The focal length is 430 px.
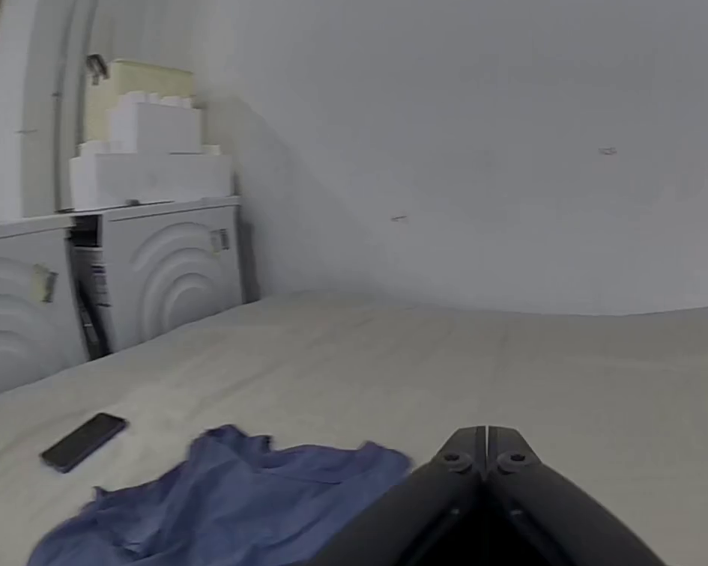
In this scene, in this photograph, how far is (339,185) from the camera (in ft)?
4.666

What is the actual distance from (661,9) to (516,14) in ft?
1.446

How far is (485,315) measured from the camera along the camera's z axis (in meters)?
1.104

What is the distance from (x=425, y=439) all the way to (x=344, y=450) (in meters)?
0.116

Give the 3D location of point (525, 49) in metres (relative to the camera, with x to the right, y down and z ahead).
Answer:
(0.463, -0.683, 1.031)

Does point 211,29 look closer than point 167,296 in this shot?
No

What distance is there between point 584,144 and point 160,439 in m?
1.198

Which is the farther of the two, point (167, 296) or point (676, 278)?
point (167, 296)

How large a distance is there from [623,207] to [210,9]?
6.005ft

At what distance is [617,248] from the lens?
102.3 centimetres

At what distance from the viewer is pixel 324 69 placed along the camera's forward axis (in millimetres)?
1364

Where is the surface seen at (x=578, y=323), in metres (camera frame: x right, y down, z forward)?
(0.553, 0.110, 0.953)

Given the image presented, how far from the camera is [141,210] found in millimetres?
1144

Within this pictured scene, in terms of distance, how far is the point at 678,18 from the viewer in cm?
78.1

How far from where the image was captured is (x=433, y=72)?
1.183m

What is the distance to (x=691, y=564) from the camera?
254 mm
